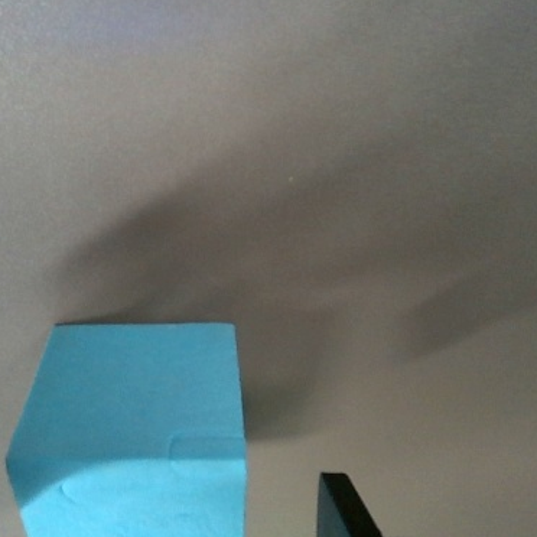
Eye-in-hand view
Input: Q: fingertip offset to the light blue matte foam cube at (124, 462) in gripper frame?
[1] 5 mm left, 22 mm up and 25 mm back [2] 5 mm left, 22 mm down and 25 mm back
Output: [1] 5 mm left, 22 mm up and 25 mm back
